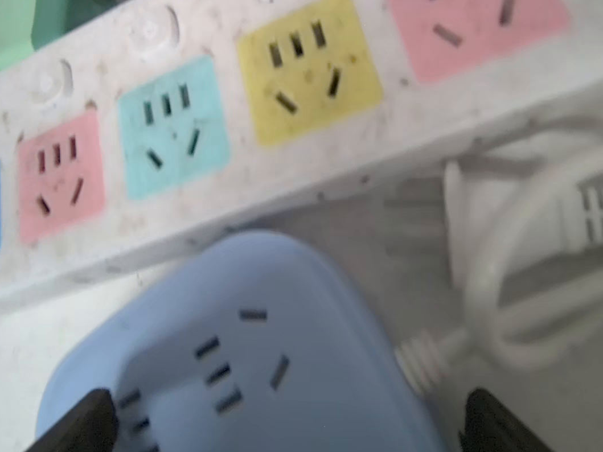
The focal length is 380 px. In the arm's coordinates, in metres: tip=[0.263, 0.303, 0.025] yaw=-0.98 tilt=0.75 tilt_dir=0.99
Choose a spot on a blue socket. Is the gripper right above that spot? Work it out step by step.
Blue socket: pixel (260, 387)
Going straight down, the gripper lands at: (287, 408)
Offset right in the picture ~ -0.003 m
Offset up in the picture ~ 0.006 m
Picture right, in the arm's axes = (cos(yaw), sin(yaw)) = (cos(-0.98), sin(-0.98)) = (0.557, -0.830)
Picture up, in the arm's axes = (-sin(yaw), cos(yaw)) = (0.830, 0.557)
Move = offset right * picture right + offset up * picture up = -0.003 * (0.557, -0.830) + 0.006 * (0.830, 0.557) = (0.003, 0.006) m
Goal = tip + move = (0.263, 0.303) + (0.003, 0.006) = (0.266, 0.309) m
Length of the move = sqrt(0.003**2 + 0.006**2) = 0.007 m
Lined up (within 0.02 m)? 0.007 < 0.02, so yes
